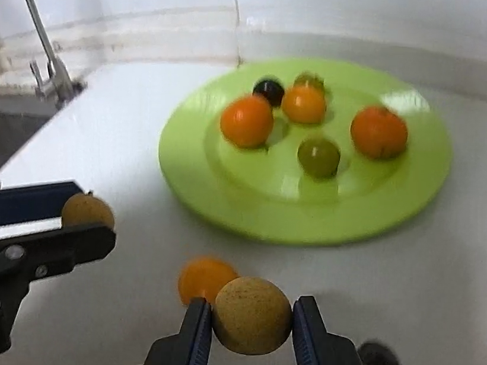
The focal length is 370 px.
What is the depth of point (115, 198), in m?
0.260
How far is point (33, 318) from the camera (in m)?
0.194
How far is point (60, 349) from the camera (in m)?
0.179
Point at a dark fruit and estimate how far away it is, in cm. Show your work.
Position in the image: (320, 156)
Edge pixels: (298, 157), (340, 157)
Size in the image = 340 - 298 = 42 px
Actual size ≈ 2.7 cm
Depth = focal length · actual size / size in the image = 370 · 2.7 / 42 = 23.8 cm
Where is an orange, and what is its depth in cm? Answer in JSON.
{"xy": [379, 134], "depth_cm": 23.1}
